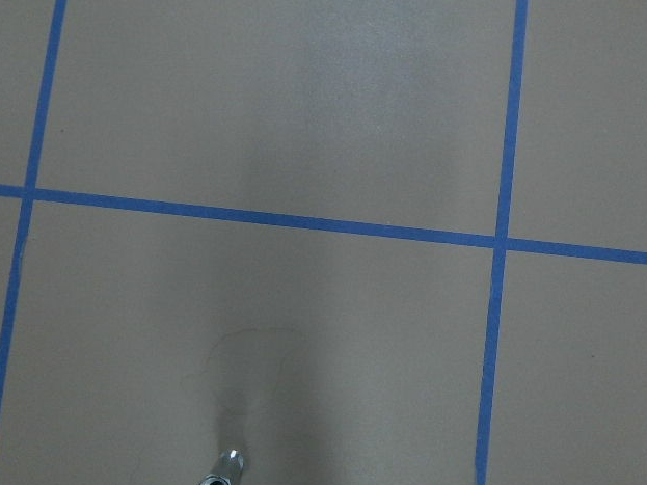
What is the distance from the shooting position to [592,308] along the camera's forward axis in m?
0.395

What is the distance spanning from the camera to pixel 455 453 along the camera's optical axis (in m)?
0.391

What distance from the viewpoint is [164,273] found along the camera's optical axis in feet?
1.331

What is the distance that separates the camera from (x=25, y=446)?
40.0 centimetres

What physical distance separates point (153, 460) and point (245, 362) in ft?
0.361

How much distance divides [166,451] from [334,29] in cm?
38.4

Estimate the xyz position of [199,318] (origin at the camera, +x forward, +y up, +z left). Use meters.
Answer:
(0.403, -0.064, 0.104)

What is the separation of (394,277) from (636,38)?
0.962 ft

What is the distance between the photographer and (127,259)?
0.407 meters

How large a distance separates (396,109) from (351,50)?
0.065 meters

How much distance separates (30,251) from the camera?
41.0cm

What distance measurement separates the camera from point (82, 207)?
1.348 feet

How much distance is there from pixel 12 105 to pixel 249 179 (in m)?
0.219

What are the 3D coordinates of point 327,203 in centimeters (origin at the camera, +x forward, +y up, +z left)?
(40.6, 3.3, -0.4)

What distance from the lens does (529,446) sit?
1.280 feet

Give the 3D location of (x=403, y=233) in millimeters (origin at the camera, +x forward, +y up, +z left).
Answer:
(403, 8, -67)

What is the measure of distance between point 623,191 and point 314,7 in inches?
12.09

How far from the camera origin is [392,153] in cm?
40.7
